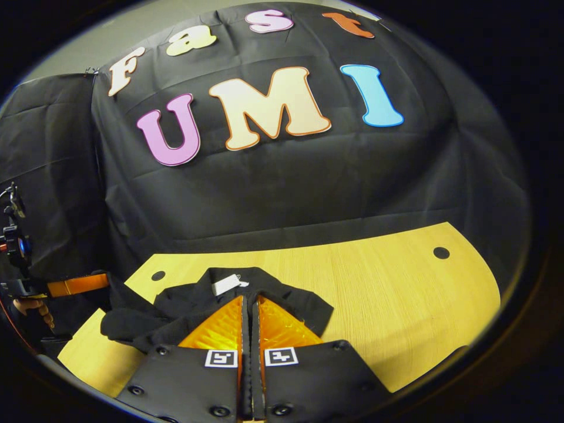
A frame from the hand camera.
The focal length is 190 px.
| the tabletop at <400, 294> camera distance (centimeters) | 31 |
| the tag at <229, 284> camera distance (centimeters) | 43 |
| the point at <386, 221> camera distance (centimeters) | 70 |
